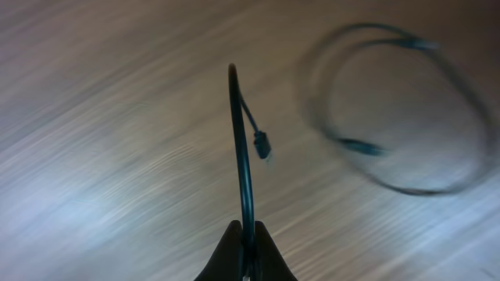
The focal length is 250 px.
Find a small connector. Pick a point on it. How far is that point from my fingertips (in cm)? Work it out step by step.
Where the fingertips would meet: pixel (247, 232), depth ≈ 9.5 cm
Small connector: pixel (261, 141), depth ≈ 32.0 cm
Ahead = object depth − fingertip depth = 32.0 − 9.5 = 22.5 cm
Right of the fingertips ≈ 1.8 cm
Down from the fingertips ≈ -3.2 cm
Total distance = √(ahead² + right² + down²) = √(22.5² + 1.8² + (-3.2)²) = 22.8 cm
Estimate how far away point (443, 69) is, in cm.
32.0
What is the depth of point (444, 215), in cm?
31.7
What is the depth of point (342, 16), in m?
0.322
